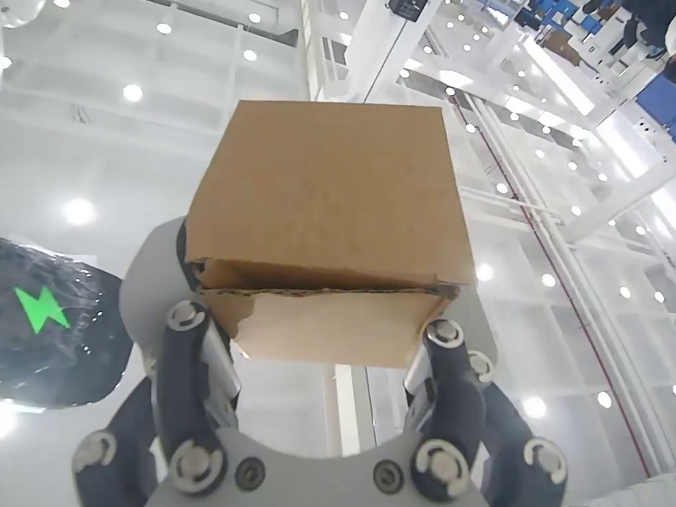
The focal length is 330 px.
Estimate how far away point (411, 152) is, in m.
0.108
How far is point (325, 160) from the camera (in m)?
0.105
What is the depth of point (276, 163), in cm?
10.4
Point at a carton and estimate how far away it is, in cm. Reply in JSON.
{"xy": [329, 224], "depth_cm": 9.0}
